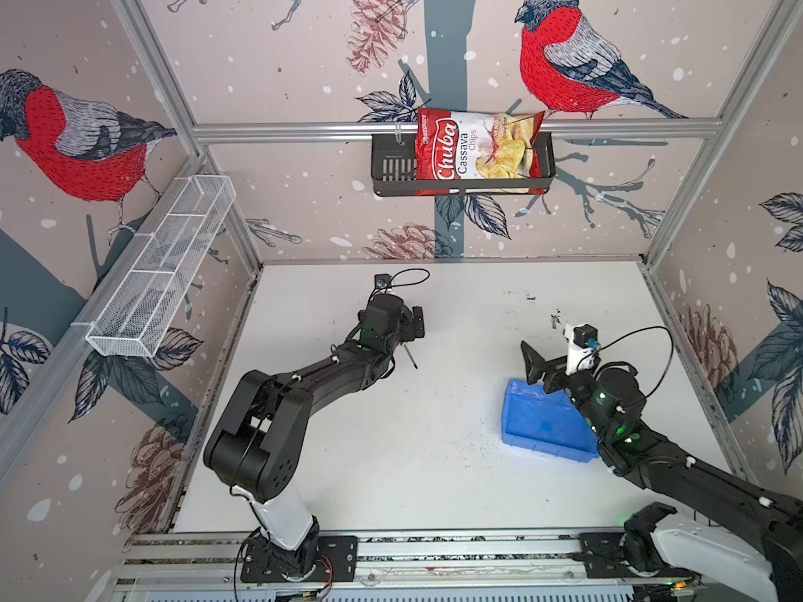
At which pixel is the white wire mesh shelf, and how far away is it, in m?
(133, 320), 0.709 m
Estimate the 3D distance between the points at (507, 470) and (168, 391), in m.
0.734
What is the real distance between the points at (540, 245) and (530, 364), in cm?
59.1
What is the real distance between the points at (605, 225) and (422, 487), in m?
0.867
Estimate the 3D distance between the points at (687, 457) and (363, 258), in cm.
95.8
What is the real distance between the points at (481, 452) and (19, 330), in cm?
78.9
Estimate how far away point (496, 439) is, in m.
0.888
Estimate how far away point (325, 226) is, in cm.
118.9
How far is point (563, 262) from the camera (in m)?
1.263
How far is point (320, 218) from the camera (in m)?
1.165
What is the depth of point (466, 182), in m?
0.906
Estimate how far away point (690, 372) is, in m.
1.021
